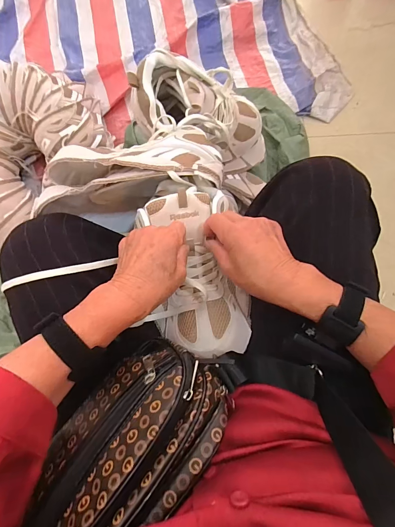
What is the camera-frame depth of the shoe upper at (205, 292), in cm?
39.2
